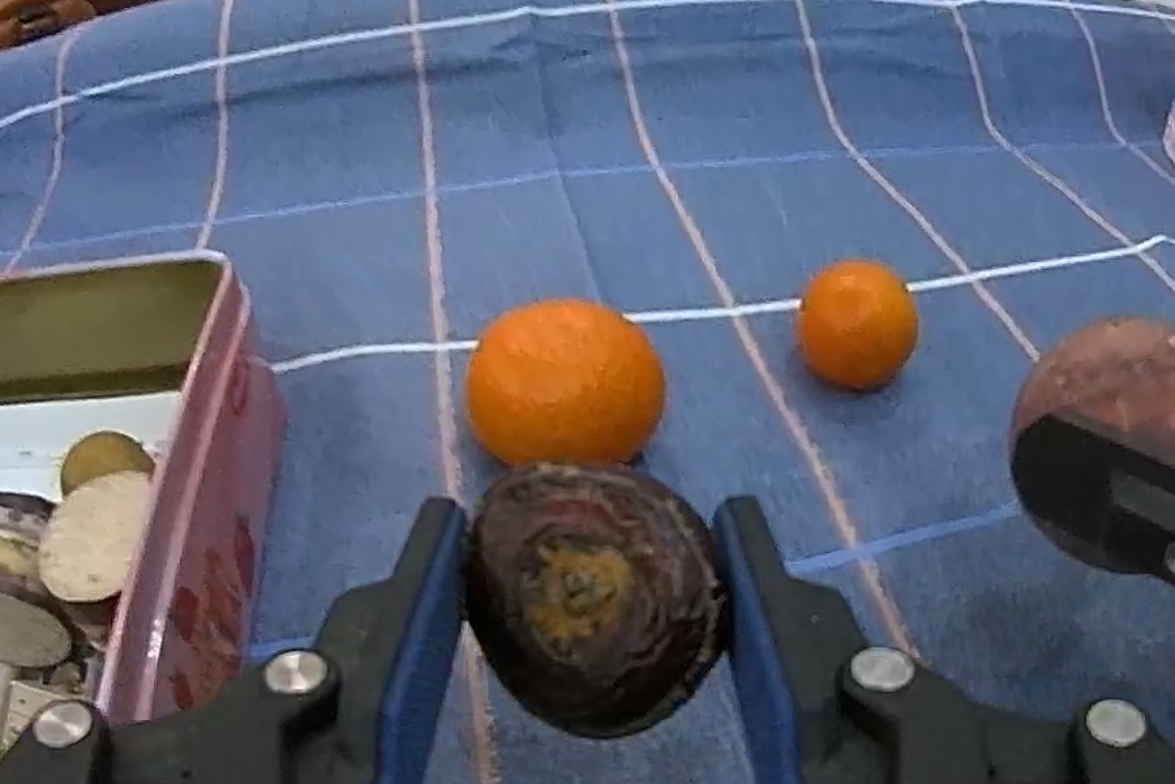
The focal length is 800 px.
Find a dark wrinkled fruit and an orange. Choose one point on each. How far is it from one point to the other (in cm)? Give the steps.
Dark wrinkled fruit: pixel (594, 577), depth ≈ 10.2 cm
Orange: pixel (564, 382), depth ≈ 17.3 cm
Offset across the image ≈ 2.1 cm
Depth offset = 17.3 - 10.2 = 7.1 cm
Total distance = √(offset across the image² + depth offset²) = √(2.1² + 7.1²) = 7.4 cm
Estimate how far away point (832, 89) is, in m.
0.343
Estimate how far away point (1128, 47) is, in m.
0.361
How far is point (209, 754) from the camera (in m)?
0.062
